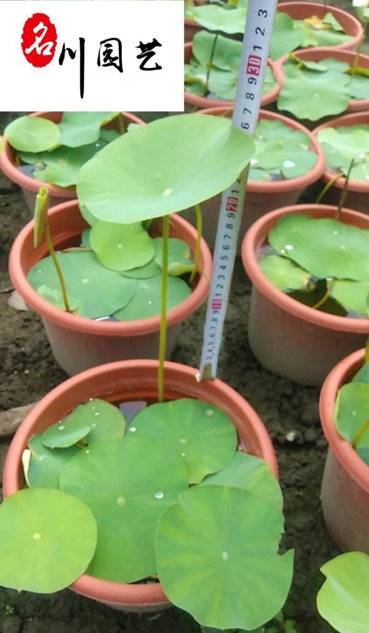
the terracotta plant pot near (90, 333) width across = 23.0 cm
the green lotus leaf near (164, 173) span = 16.2 cm
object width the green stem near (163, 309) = 0.5 cm
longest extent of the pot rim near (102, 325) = 22.4 cm
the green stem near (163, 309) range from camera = 71.5 cm
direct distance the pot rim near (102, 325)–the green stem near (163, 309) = 14.9 cm
